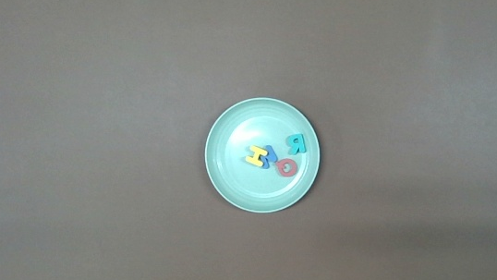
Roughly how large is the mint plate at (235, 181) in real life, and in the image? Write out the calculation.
Real size: about 20.0 cm
Edge pixels: (221, 114), (303, 196)
Size in pixels = sqrt((303 - 221)^2 + (196 - 114)^2) = 116 px
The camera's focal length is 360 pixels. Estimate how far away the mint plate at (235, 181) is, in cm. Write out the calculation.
Distance from the camera = focal length * real size / size in pixels = 360 * 20.0 / 116 = 62.1 cm
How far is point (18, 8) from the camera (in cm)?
62.9
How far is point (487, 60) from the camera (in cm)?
62.4
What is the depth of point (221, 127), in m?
0.63
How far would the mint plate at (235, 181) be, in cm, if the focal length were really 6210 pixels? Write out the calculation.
Distance from the camera = focal length * real size / size in pixels = 6210 * 20.0 / 116 = 1070.7 cm
